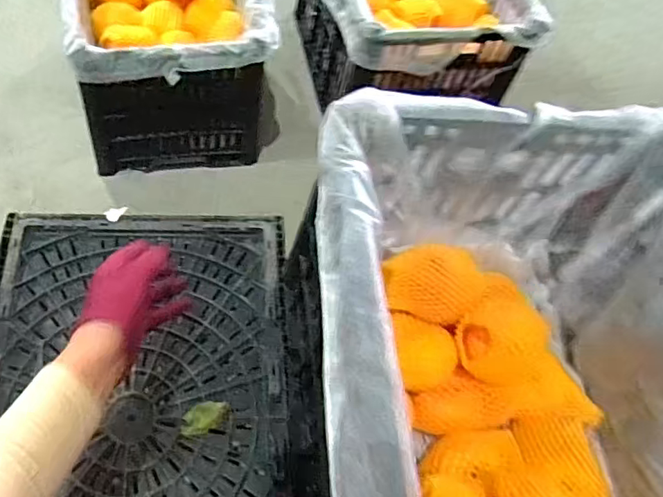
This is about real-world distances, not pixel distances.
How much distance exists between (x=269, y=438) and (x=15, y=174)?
2.572 ft

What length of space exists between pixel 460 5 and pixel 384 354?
0.972 m

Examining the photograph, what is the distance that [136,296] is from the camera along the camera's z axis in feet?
1.387

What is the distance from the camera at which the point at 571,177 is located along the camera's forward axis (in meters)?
0.593

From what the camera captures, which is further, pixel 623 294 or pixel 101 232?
pixel 101 232

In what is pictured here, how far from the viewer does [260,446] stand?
0.577 m

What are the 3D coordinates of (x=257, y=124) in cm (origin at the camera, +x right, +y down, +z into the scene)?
(-15.6, -24.5, 105.7)

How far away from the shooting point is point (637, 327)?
1.824 ft

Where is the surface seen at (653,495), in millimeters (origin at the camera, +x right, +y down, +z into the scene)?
(284, 228, 524)

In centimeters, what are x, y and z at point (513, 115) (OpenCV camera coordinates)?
(15.5, -11.6, 51.8)

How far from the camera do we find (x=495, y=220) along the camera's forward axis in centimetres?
63.7

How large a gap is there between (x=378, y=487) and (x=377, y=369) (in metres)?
0.073

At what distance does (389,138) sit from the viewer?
493mm

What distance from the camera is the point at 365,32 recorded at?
0.965 m

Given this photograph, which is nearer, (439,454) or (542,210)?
(439,454)

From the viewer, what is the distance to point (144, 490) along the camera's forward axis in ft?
1.729

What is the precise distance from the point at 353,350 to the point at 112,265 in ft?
0.755

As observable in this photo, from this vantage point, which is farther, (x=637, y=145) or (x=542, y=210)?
(x=542, y=210)

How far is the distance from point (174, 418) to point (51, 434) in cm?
26.6

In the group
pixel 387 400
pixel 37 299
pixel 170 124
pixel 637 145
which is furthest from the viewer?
pixel 170 124

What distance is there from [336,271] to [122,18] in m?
0.882

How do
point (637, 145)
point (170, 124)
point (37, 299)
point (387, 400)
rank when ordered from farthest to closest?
point (170, 124)
point (37, 299)
point (637, 145)
point (387, 400)

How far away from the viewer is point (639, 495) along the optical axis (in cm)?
53.9
